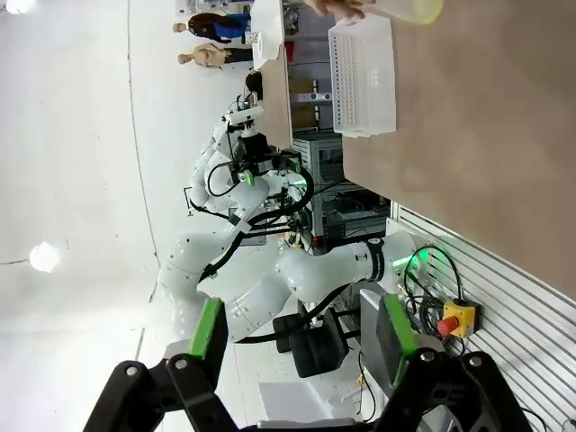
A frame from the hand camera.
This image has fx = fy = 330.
<question>Where along the depth axis is the point at (131,269), counting from the camera? Reply in plain English.</question>
<answer>Seen from the camera, the point at (131,269) lies at a depth of 3.81 m.</answer>
<question>Estimate how far the point at (444,120) lies from the point at (184,166) in the physical scene. Reply in plain English.</question>
<answer>Going straight from the point at (184,166) to the point at (444,120) covers 3.49 m.</answer>
<question>How far away does the point at (76,211) sit from the point where this was shot? Reply in plain English.</question>
<answer>The point at (76,211) sits 3.42 m from the camera.</answer>
<question>Find the distance between the point at (314,175) and the camera. Reply in plain English.</question>
<answer>The distance from the camera to the point at (314,175) comes out to 1.92 m.</answer>
<question>Check: the point at (105,179) nearer than 5 m to camera?</question>
<answer>yes</answer>
<question>Which one is closer up, the point at (342,269) or the point at (184,166)? Reply in plain English.</question>
<answer>Comparing the point at (342,269) with the point at (184,166), the nearer to the camera is the point at (342,269).</answer>
<question>Quick one: depth of the point at (444,120)? Reply in plain English.</question>
<answer>The point at (444,120) has a depth from the camera of 0.53 m.</answer>
